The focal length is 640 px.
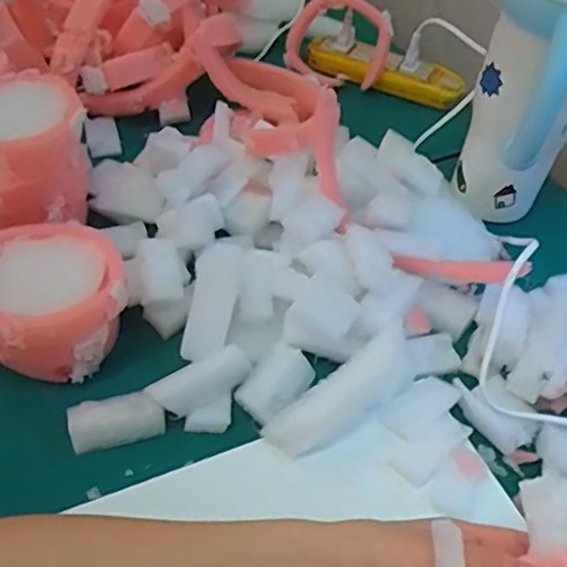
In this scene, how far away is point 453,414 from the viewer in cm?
44.8

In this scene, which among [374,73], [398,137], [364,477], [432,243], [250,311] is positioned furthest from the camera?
[374,73]

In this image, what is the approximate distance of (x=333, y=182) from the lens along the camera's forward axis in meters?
0.533

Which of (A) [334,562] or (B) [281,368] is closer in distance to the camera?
(A) [334,562]

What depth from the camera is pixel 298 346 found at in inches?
18.10

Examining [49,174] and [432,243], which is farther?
[432,243]

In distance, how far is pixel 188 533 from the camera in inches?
13.09

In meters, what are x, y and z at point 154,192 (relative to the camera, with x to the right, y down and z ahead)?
(-0.108, -0.076, 0.532)

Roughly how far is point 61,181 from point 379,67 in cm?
39.2

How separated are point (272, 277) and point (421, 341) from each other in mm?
123

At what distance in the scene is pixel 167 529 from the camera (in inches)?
13.28

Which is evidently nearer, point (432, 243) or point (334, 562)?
point (334, 562)

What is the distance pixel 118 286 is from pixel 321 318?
0.145 metres

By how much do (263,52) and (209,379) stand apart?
0.475 m

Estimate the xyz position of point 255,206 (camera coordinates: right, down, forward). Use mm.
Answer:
(-24, -65, 547)

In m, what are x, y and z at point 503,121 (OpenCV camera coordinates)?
(0.178, -0.131, 0.528)

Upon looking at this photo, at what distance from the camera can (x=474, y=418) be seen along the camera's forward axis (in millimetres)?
453

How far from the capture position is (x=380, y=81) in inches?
28.42

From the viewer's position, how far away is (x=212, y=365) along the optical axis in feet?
1.425

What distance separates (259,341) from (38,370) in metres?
0.158

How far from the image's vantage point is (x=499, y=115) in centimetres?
52.7

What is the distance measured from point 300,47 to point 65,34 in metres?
0.267

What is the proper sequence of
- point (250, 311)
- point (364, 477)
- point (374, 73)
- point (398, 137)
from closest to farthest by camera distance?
1. point (364, 477)
2. point (250, 311)
3. point (398, 137)
4. point (374, 73)
